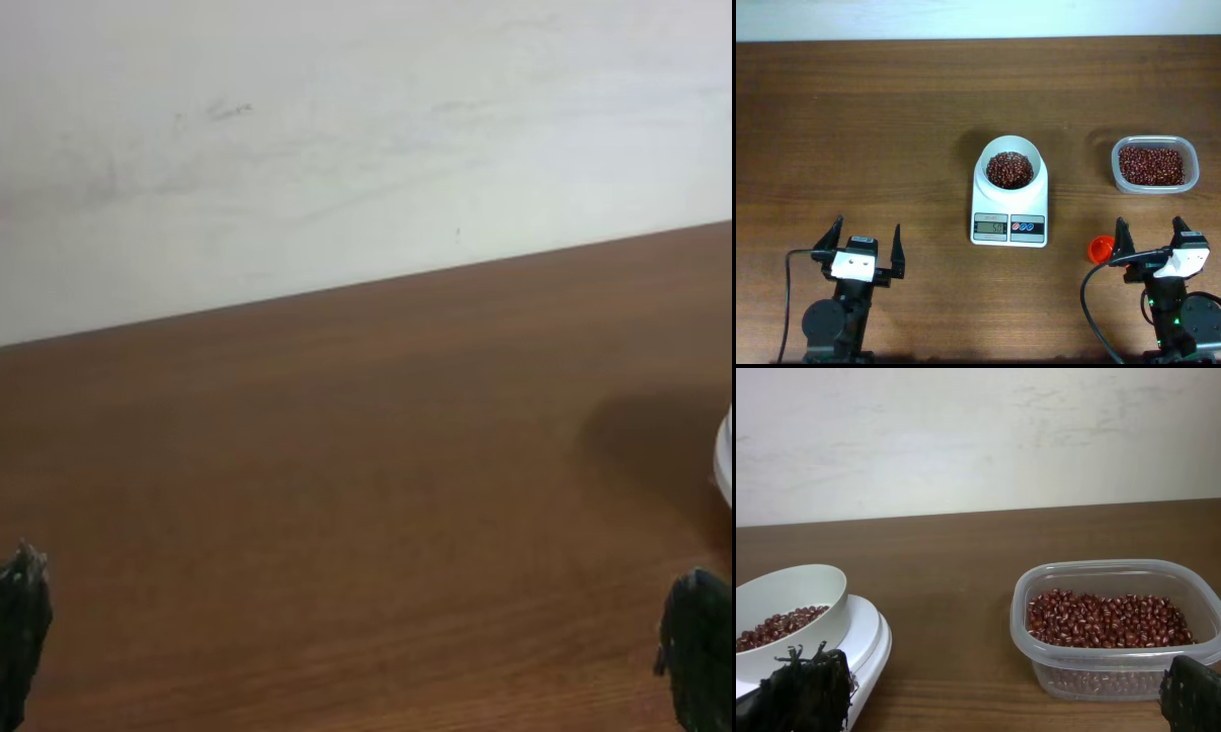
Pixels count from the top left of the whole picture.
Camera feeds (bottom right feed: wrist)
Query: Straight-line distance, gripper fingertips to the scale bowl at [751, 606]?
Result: 13.0in
